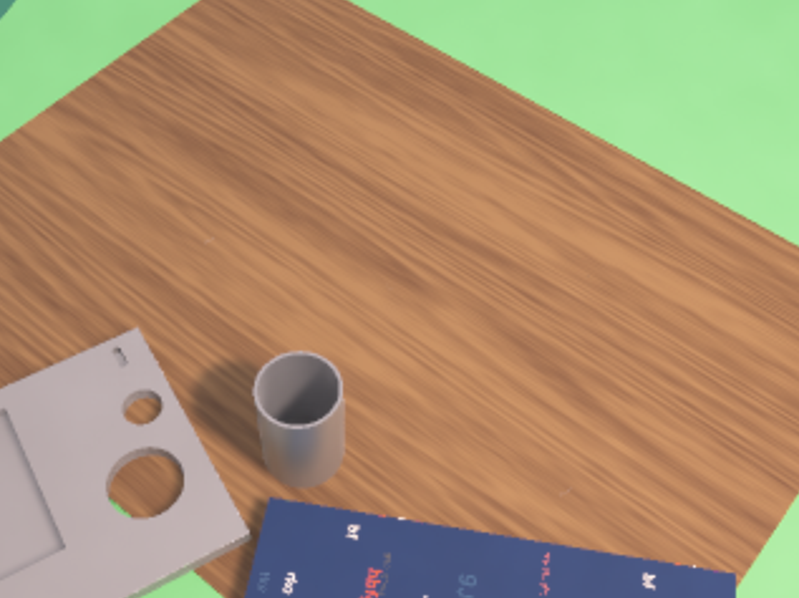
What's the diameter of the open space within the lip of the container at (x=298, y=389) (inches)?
1.7 in
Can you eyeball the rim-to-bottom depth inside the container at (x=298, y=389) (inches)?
2.5 in
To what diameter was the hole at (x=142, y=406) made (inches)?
0.9 in
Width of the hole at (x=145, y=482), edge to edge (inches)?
1.7 in
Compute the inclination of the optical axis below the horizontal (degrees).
54°
